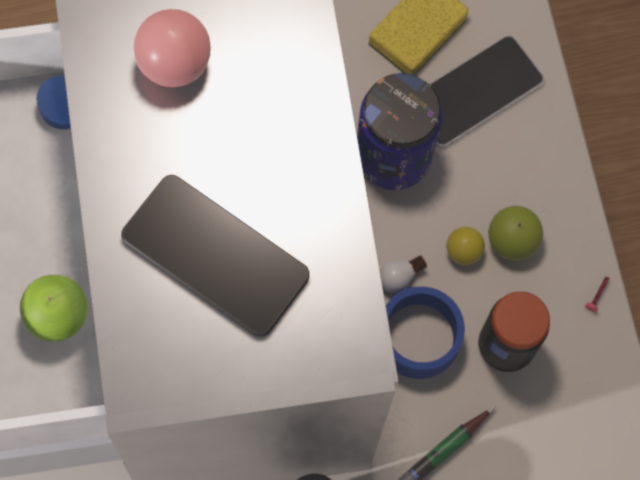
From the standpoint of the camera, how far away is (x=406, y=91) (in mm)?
1728

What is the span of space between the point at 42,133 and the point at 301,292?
33.8 centimetres

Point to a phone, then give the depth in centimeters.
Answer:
(215, 255), 137.5 centimeters

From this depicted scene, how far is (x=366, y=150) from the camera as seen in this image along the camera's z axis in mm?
1771

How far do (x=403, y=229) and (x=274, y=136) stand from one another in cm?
44.9

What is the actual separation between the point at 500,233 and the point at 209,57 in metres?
0.508

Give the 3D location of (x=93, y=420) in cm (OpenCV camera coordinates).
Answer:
(-19.4, 15.5, 140.0)

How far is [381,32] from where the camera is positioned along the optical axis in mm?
1874

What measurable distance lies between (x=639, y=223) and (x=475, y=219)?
87.4 cm

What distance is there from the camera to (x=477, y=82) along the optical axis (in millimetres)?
1882

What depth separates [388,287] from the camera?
5.878ft

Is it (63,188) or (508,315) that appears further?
(508,315)

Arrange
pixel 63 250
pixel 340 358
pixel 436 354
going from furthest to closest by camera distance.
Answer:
pixel 436 354
pixel 63 250
pixel 340 358

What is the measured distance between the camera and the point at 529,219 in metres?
1.788

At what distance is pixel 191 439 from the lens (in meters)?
1.421

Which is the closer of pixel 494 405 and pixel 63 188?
pixel 63 188

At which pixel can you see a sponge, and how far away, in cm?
[416,31], 187.6 cm

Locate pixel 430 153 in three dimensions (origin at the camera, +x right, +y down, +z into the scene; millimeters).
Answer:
(120, -94, 1777)

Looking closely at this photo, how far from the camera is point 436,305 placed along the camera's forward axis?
70.68 inches
